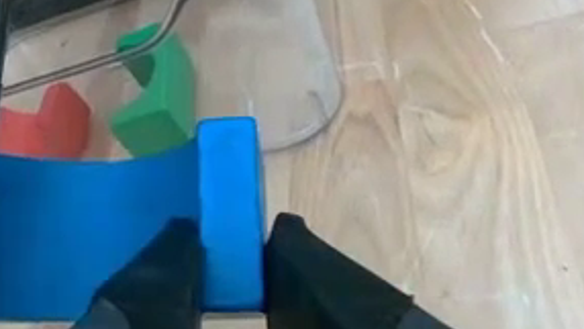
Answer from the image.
The z-distance from the camera to pixel (350, 246) is 25.6 cm.
The z-distance from the camera to pixel (440, 260) is 24.2 cm.
The z-distance from the camera to pixel (344, 182) is 27.5 cm.
The z-distance from the camera to pixel (129, 113) is 29.5 cm.
